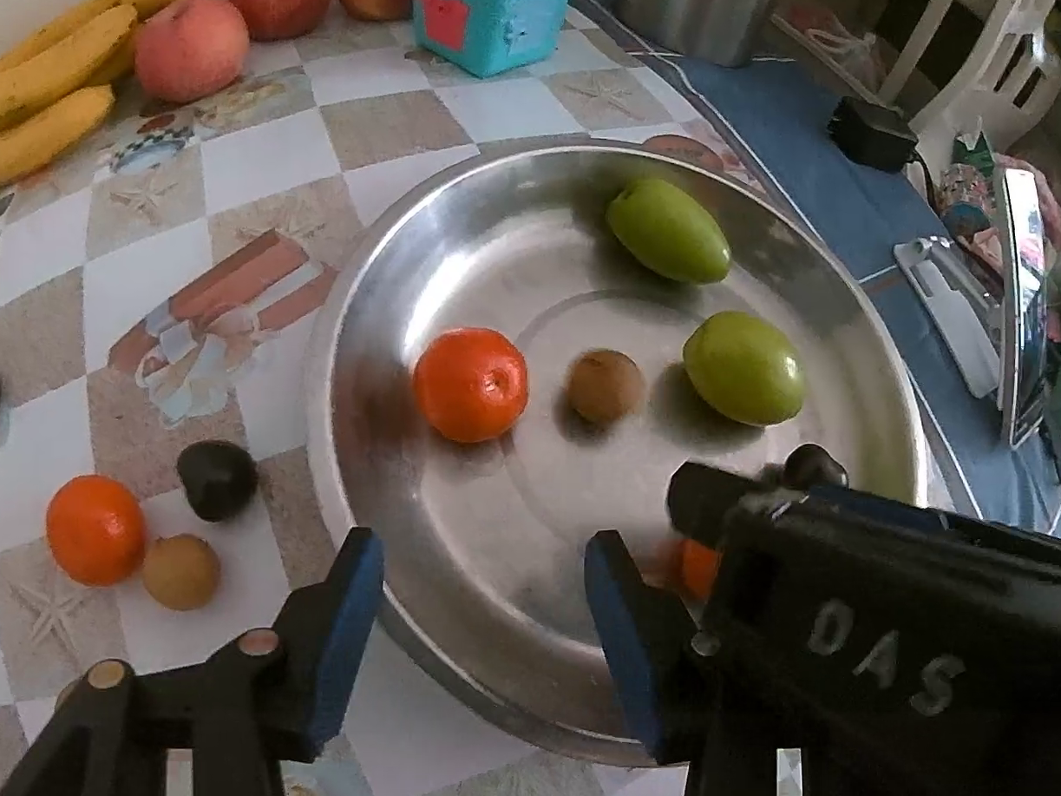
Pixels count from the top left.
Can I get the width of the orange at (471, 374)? 36 millimetres
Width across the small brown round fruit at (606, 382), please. 26 millimetres
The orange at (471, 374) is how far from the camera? 162 millimetres
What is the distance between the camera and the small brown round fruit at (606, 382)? 178 millimetres
